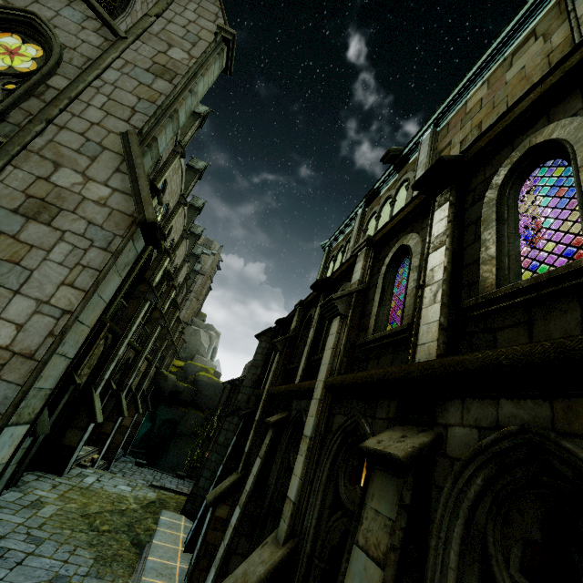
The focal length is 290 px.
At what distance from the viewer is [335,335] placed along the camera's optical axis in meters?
6.00

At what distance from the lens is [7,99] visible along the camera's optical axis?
584cm

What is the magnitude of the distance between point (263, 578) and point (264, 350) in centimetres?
1123

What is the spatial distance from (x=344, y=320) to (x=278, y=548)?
398 cm

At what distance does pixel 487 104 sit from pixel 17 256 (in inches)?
413

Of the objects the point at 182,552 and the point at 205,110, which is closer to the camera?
the point at 182,552

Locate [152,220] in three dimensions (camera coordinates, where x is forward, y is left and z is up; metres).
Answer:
(5.70, 2.72, 1.38)

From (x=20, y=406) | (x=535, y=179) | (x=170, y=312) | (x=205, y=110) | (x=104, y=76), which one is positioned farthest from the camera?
(x=170, y=312)

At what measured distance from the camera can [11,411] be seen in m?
4.20

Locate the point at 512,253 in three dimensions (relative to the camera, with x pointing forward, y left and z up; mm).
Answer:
(3342, -2532, 433)

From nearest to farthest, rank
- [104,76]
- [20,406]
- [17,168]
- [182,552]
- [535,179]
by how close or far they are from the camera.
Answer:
[535,179] < [20,406] < [17,168] < [104,76] < [182,552]

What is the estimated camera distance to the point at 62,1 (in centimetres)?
729

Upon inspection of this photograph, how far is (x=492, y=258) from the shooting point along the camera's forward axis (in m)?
3.43

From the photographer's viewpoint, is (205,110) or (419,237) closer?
(419,237)

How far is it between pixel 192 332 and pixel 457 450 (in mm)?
48491

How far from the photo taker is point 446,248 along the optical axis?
13.1 ft

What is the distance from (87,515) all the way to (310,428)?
10.8 m

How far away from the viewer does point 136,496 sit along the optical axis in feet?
45.5

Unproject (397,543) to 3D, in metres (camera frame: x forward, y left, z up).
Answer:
(2.44, -0.89, -2.11)

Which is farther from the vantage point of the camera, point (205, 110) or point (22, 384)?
point (205, 110)

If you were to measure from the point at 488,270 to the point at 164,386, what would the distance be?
3442 centimetres

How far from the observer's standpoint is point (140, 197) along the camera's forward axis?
5.85 metres

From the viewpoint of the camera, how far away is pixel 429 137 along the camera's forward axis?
9.27 meters
